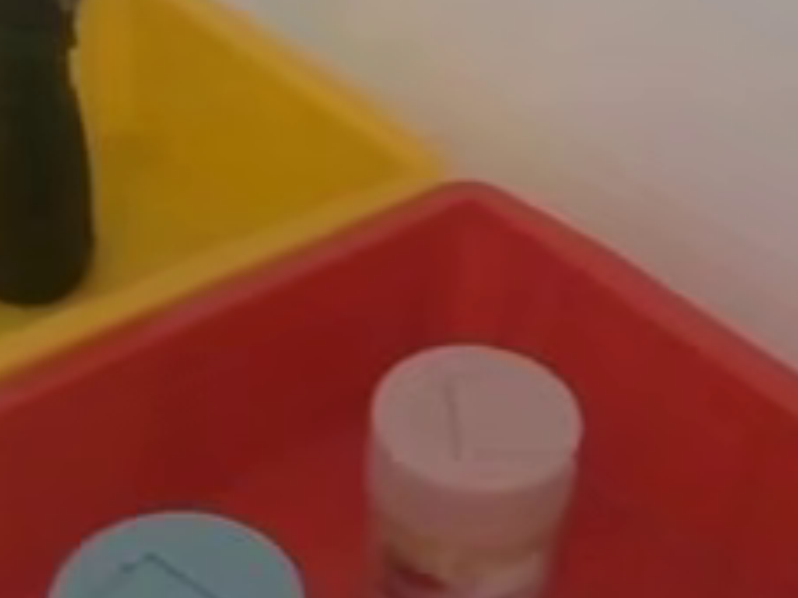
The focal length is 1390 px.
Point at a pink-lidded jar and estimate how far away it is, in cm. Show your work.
Location: (477, 428)
Opposite edges: (374, 511), (562, 527)
Apparent size = sqrt((562 - 374)**2 + (527 - 511)**2) = 189 px
Physical size ~ 4.4 cm
Distance = focal length * physical size / apparent size = 1390 * 4.4 / 189 = 32.4 cm
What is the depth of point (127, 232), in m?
0.493
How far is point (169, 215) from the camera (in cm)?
50.3
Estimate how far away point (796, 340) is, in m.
0.442
